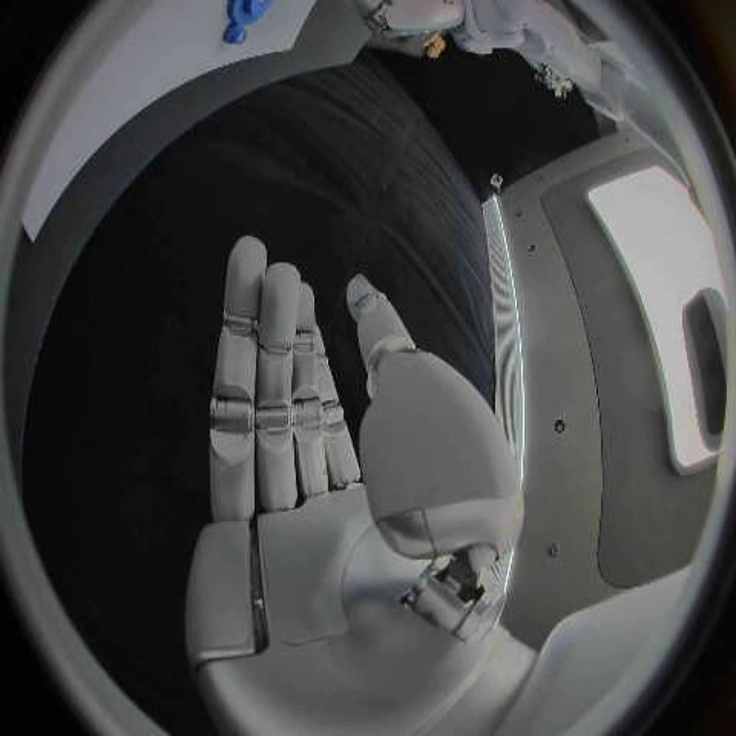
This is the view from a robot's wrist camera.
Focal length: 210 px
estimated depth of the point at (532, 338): 142.5 centimetres.
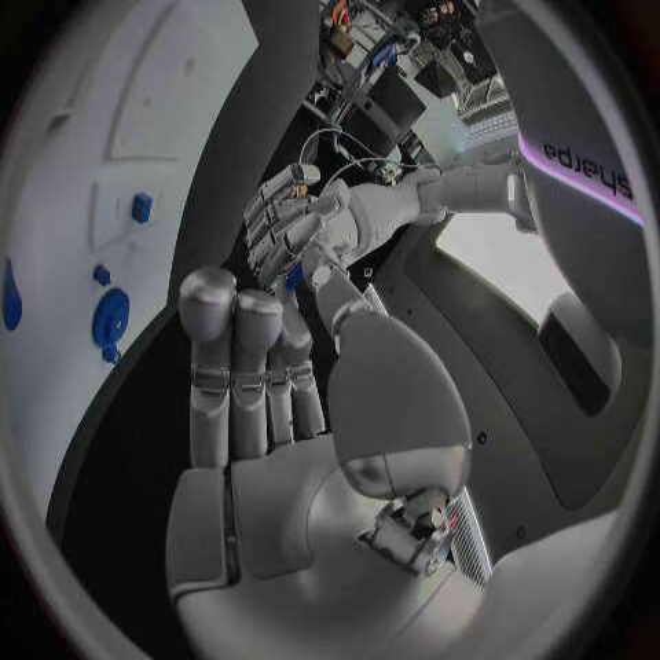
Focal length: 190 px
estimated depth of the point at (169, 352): 59.7 centimetres.
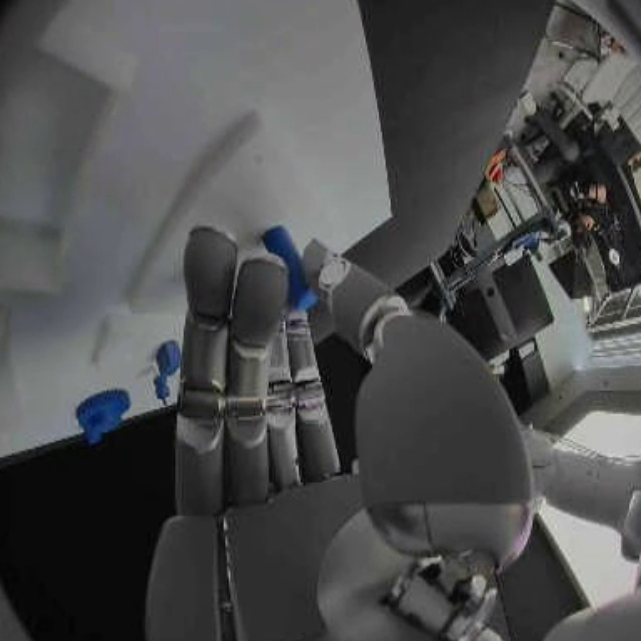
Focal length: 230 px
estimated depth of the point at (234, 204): 10.5 centimetres.
